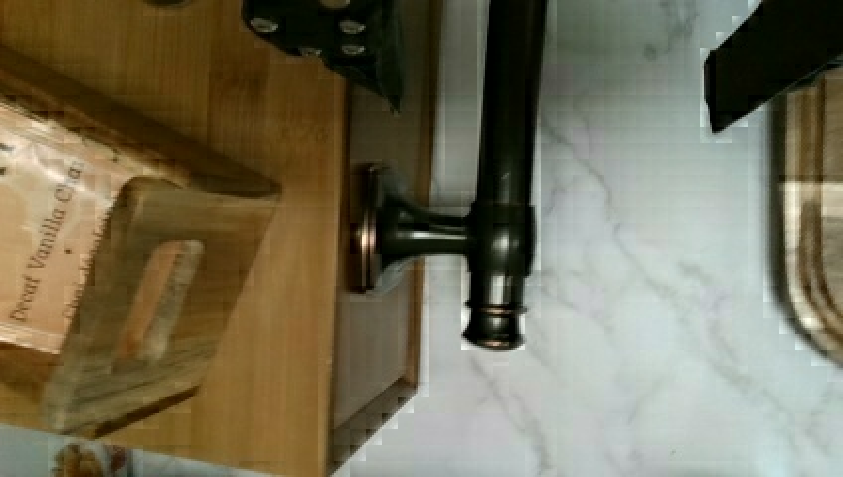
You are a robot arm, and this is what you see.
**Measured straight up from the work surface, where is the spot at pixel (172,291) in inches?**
6.4

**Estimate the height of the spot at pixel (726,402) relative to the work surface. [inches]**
0.0

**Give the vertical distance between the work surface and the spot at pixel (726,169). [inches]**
0.0

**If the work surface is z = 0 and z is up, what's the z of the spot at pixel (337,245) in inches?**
4.9

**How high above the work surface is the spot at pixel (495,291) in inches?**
3.3

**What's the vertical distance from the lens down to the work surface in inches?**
12.3

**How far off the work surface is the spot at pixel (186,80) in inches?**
5.0

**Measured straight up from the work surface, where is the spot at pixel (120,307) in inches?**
7.1

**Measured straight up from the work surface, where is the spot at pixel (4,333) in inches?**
6.6

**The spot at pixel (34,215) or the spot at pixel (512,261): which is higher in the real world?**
spot at pixel (34,215)

